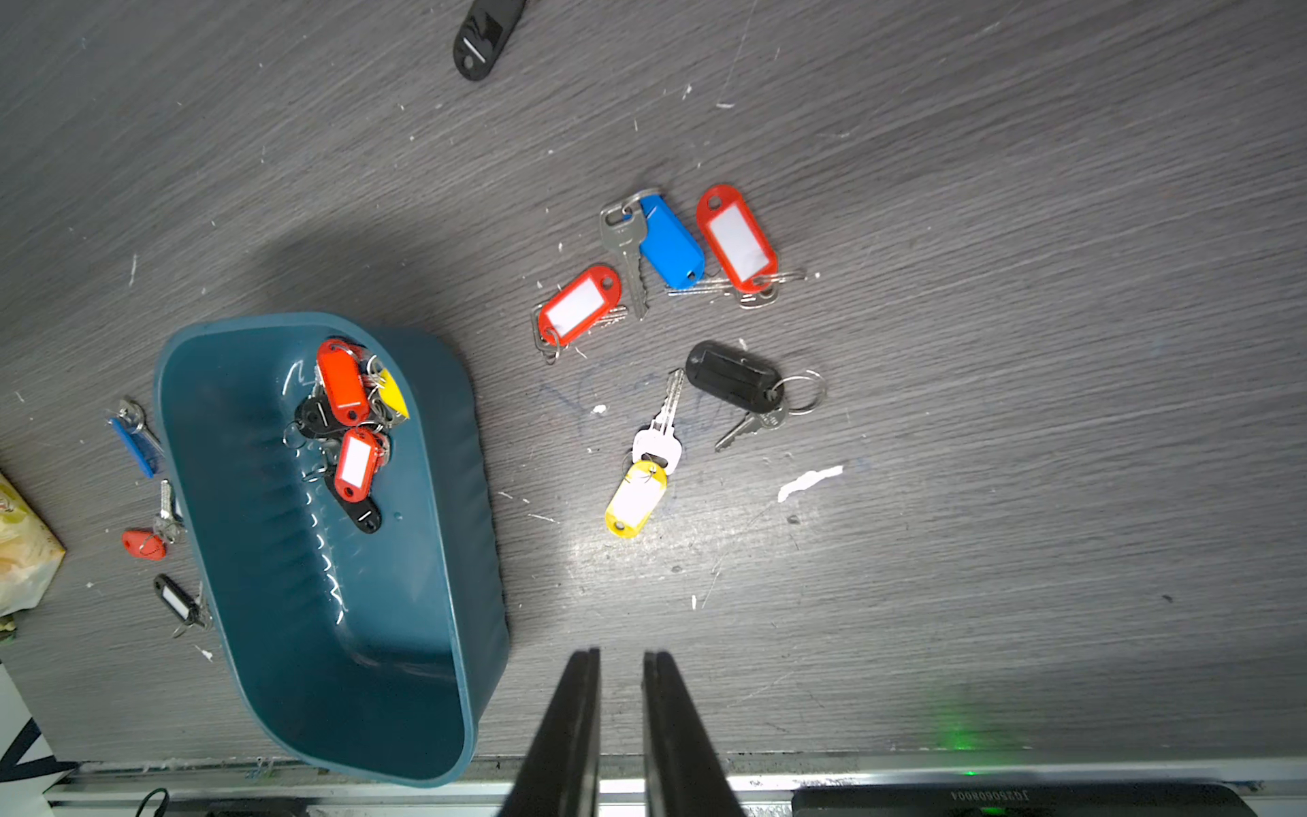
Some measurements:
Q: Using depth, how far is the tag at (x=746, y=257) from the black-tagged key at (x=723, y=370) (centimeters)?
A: 5.0 cm
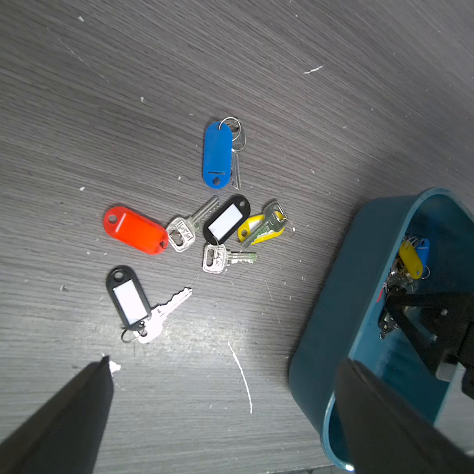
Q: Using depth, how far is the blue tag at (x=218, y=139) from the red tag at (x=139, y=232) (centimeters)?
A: 9.2 cm
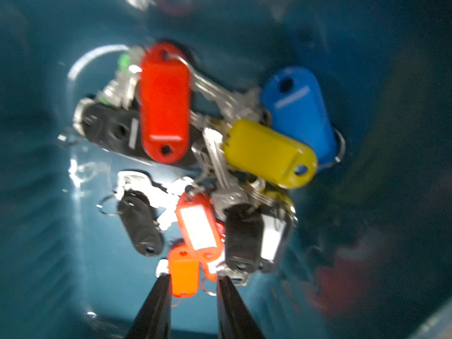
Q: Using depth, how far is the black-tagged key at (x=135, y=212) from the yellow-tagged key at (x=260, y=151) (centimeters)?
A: 7.7 cm
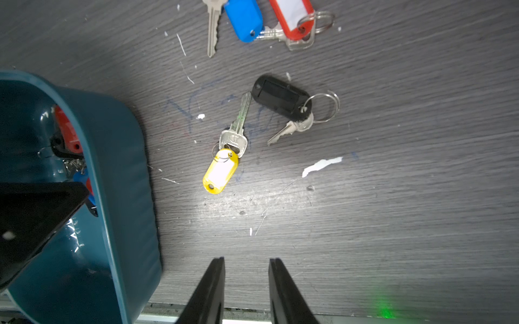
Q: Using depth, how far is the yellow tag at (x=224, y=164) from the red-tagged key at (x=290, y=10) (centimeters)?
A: 12.0 cm
